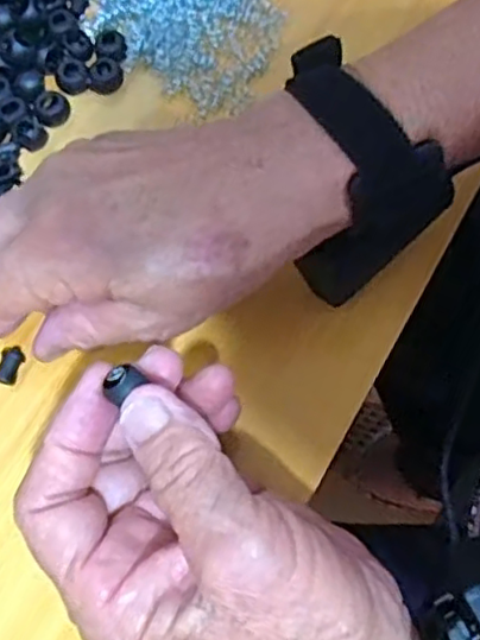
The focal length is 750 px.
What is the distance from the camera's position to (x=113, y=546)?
9.26 inches

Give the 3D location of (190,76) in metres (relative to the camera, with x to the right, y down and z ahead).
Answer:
(-0.025, -0.125, 0.370)

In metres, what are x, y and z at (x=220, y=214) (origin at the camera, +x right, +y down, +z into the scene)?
(-0.007, -0.036, 0.246)

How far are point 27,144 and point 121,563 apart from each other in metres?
0.209

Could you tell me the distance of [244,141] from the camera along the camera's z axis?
25.7cm

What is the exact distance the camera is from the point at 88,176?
0.809ft

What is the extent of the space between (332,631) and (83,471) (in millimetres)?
89

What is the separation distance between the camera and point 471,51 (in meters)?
0.248

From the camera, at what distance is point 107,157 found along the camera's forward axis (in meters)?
0.255

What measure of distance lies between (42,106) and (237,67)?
3.98 inches

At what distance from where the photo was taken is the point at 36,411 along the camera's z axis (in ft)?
1.028

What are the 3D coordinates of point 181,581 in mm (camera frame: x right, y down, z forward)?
(-17, 75, 229)

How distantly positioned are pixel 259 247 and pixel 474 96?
9.0 centimetres

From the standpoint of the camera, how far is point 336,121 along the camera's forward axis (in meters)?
0.290

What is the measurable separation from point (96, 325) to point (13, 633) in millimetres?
115

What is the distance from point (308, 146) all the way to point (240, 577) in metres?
0.137

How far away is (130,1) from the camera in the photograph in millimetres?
374

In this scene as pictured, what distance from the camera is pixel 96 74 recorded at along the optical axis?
36.3 cm
